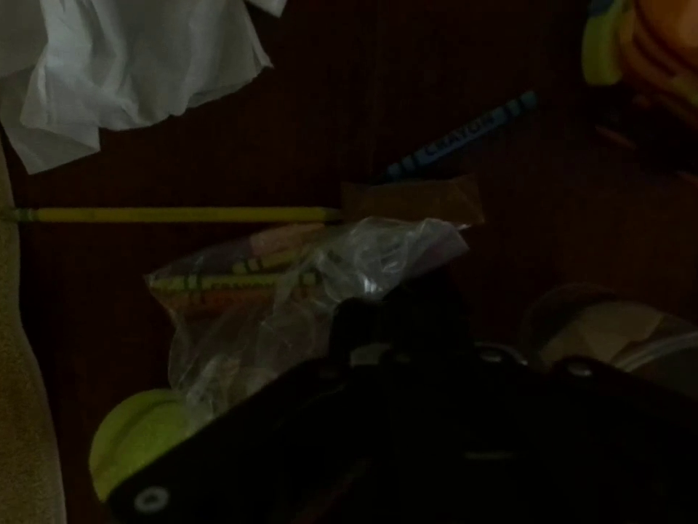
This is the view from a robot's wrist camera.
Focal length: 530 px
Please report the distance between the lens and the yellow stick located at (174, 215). 10.4 in or so.
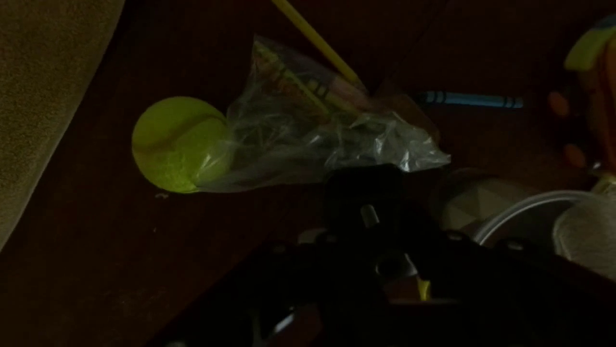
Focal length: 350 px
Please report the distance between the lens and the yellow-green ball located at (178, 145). 8.4 in or so.
